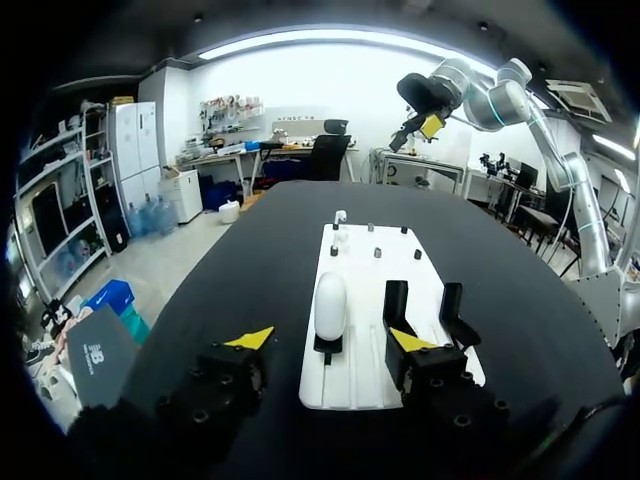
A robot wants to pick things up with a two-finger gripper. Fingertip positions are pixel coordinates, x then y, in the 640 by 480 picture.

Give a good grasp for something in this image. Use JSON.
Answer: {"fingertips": [[301, 319], [357, 321]]}

